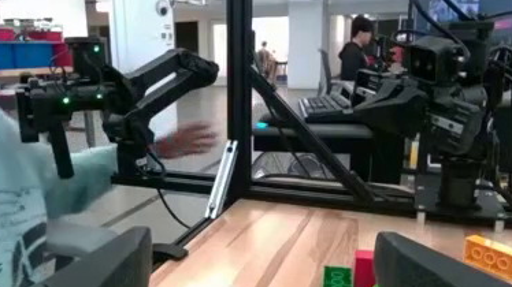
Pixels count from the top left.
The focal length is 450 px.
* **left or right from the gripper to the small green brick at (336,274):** Right.
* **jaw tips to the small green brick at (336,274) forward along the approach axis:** 33 cm.
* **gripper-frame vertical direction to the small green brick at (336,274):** Down.
